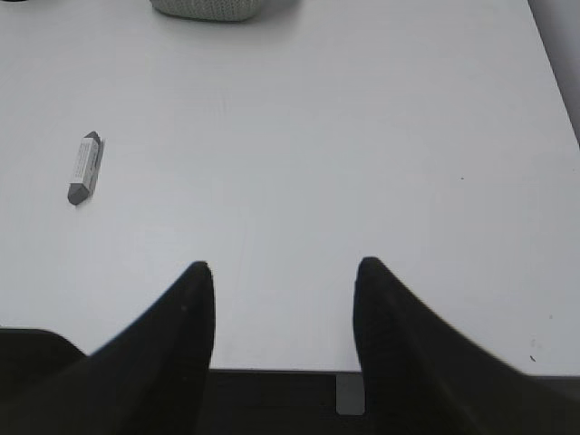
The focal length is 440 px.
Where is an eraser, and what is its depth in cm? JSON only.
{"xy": [84, 169], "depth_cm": 35.9}
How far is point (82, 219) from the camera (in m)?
0.354
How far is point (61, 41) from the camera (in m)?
0.443
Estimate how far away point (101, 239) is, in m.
0.346
